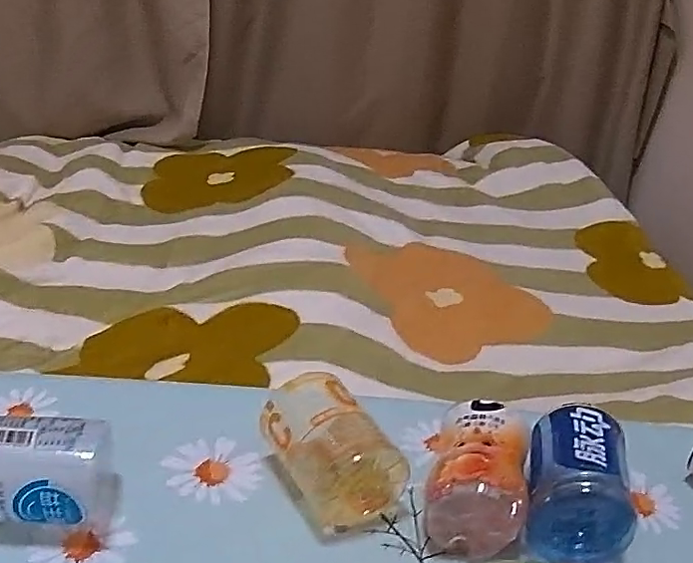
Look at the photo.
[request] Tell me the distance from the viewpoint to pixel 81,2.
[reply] around 52.0 in
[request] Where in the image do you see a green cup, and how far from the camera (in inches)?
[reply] no green cup in view
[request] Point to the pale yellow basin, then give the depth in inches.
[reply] pale yellow basin not visible
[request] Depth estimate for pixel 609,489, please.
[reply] around 15.0 in
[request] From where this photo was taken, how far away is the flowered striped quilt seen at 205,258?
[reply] around 40.6 in
